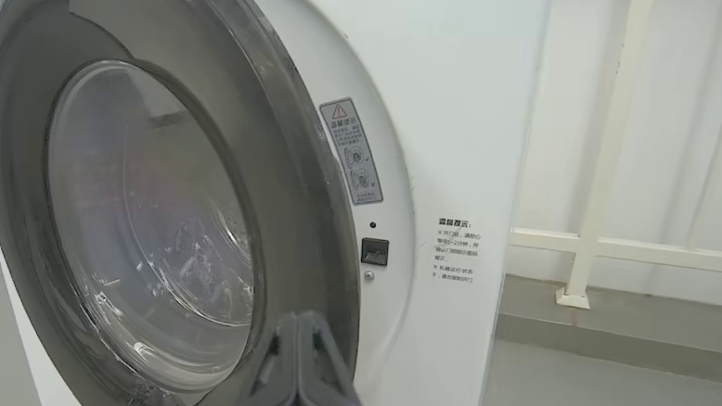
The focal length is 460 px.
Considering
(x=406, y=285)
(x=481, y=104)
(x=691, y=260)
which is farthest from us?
(x=691, y=260)

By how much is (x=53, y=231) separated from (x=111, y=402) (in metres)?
0.196

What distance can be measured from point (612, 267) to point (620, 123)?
37.1cm

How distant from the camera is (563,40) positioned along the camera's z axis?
1.031m

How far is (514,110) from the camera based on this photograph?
11.77 inches

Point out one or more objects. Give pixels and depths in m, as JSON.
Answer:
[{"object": "white railing", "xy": [710, 259], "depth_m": 1.004}]

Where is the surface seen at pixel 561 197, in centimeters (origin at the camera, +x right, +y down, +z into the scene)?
(43.7, -0.8, 110.1)

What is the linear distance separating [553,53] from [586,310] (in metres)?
0.562

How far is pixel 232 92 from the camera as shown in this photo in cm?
23.0

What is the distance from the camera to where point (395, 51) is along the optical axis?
309 millimetres

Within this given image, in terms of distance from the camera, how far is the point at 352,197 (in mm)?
359

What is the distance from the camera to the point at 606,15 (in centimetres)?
100.1

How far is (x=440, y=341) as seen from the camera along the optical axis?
13.79 inches

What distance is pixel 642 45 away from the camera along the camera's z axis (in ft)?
3.109

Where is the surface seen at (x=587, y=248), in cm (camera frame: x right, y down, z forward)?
(47.4, 10.1, 105.2)

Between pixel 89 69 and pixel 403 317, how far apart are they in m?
0.328

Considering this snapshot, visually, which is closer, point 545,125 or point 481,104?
point 481,104
